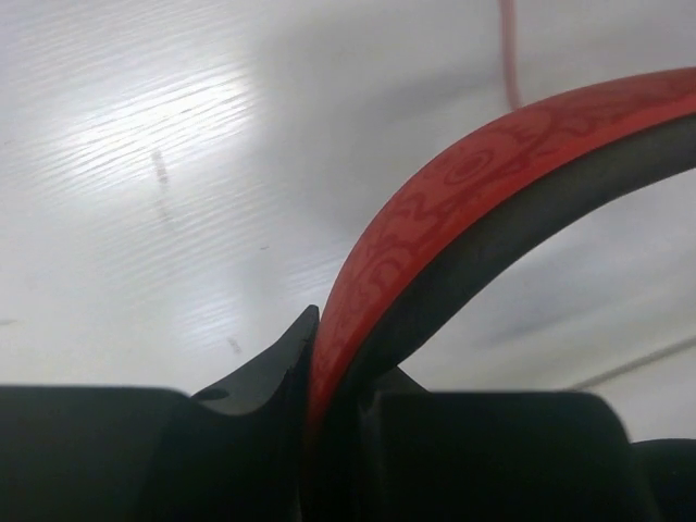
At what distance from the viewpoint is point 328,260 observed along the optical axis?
0.293 metres

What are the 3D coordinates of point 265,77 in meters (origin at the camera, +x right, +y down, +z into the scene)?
(-0.047, -0.108, 0.244)

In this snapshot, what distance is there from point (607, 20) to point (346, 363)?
0.294 meters

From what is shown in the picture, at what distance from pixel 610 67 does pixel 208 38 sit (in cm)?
24.8

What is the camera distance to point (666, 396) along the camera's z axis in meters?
0.388

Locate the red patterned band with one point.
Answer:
(457, 190)

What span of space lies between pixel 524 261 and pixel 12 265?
13.59 inches

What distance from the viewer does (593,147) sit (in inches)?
2.61

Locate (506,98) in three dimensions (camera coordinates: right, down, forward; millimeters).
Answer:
(100, -105, 268)

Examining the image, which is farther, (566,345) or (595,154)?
(566,345)

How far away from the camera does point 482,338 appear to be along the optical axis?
0.338 metres

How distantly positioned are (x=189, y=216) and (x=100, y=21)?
0.113 m

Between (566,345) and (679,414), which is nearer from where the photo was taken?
(566,345)

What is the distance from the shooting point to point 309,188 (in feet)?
0.894

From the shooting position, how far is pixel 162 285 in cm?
28.3

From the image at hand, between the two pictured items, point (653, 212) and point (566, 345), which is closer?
point (653, 212)

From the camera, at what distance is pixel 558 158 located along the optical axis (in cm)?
6.6

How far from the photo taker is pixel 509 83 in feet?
0.870
